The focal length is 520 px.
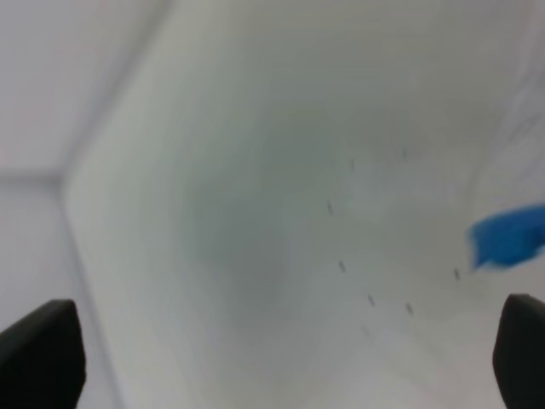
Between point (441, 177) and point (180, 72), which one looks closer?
point (441, 177)

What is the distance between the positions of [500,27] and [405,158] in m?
0.078

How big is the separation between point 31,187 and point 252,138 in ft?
1.307

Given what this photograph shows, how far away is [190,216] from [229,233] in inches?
2.25

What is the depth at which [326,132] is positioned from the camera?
0.326 meters

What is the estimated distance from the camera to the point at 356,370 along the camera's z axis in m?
0.322

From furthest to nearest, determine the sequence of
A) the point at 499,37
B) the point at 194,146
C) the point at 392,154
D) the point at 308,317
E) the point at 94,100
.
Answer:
the point at 94,100, the point at 194,146, the point at 308,317, the point at 392,154, the point at 499,37

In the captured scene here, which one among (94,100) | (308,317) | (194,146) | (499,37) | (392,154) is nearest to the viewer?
(499,37)

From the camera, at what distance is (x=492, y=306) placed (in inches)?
10.01

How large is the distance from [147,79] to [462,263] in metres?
0.343

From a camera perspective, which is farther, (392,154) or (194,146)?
(194,146)

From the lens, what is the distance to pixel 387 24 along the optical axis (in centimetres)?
28.7

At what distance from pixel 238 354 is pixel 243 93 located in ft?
0.666

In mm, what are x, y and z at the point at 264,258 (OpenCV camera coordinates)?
(-5, 42, 380)

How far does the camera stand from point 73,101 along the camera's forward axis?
0.553m

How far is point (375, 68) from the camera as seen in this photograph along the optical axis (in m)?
0.295

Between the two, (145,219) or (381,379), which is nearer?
(381,379)

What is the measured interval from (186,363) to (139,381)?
0.337 feet

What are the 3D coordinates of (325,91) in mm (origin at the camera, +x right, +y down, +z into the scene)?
(34, -69, 324)

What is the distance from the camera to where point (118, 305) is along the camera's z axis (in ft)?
1.870

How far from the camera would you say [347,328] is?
324mm

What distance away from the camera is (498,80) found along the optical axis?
0.800 feet

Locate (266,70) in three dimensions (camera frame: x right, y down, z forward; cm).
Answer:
(-0.4, -9.2, 36.5)
